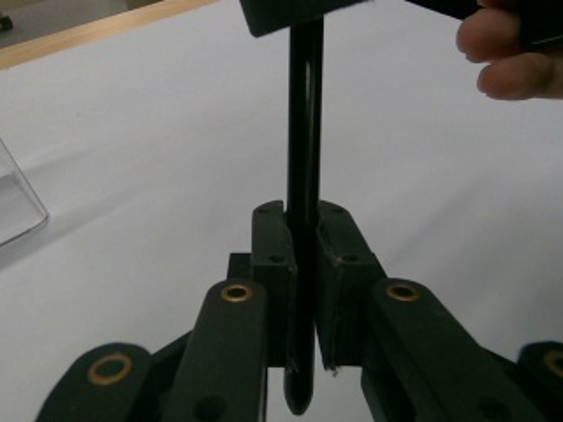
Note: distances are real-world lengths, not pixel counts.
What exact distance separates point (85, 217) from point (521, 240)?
24.7 centimetres

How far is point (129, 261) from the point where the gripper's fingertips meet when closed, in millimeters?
120

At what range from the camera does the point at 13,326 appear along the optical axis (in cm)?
17.0

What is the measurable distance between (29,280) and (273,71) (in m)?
0.247

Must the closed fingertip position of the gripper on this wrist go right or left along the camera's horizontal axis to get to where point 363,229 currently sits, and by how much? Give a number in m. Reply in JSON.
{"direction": "right", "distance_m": 0.042}

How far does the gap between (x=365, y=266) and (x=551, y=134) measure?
0.284 metres

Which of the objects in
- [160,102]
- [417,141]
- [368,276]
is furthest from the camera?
[160,102]

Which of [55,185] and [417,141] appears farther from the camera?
[417,141]

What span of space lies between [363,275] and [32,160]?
0.255 m

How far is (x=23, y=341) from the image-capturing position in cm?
16.5

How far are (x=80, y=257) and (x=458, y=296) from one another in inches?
7.67

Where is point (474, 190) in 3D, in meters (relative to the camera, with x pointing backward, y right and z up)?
(-0.242, 0.118, 0.013)

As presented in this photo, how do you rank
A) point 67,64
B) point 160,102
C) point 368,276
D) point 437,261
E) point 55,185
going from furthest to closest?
point 67,64, point 160,102, point 55,185, point 437,261, point 368,276

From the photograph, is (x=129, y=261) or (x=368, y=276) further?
(x=129, y=261)

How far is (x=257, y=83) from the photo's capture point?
318mm

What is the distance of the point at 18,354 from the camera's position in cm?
16.1

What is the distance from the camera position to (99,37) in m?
0.406

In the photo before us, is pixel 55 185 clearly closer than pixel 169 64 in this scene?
Yes

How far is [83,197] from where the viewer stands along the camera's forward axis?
0.225 meters

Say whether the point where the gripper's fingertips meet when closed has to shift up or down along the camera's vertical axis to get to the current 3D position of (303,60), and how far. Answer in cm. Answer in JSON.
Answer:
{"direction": "up", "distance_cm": 3.4}

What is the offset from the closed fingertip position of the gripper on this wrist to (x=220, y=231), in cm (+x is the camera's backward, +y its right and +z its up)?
(-10.0, -3.8, -0.5)

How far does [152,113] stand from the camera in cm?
28.4

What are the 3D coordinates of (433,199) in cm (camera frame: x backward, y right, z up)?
(-23.5, 9.1, 0.7)

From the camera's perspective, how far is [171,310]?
180 mm

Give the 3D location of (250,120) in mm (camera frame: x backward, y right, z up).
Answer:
(-283, -23, 67)

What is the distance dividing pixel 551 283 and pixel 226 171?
0.188m

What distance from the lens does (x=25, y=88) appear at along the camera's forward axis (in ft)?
0.982
